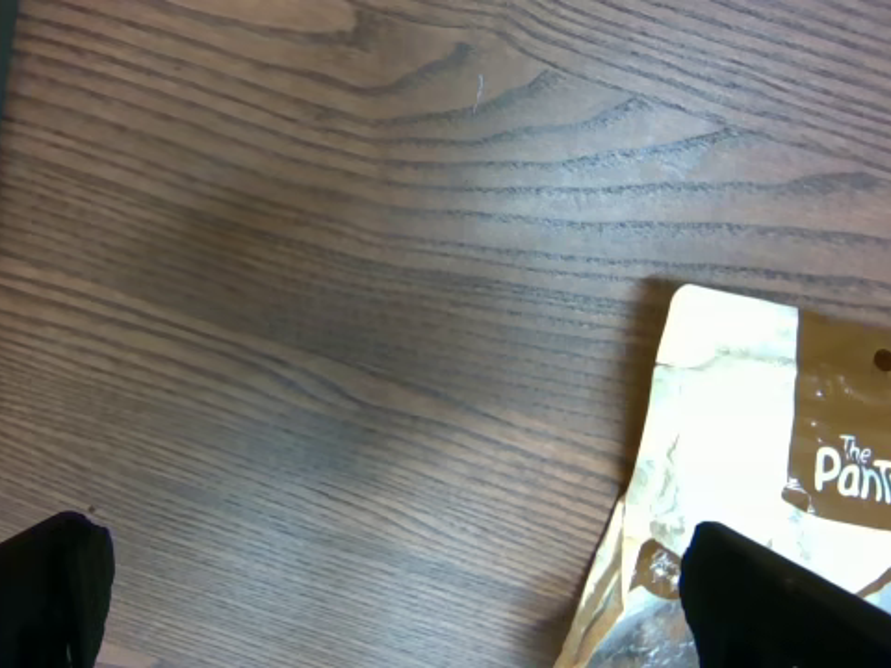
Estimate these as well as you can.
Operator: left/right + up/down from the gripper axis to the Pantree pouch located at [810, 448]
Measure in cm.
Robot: right by 13.6 cm; down by 4.6 cm
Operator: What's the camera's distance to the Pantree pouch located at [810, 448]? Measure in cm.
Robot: 19.3 cm
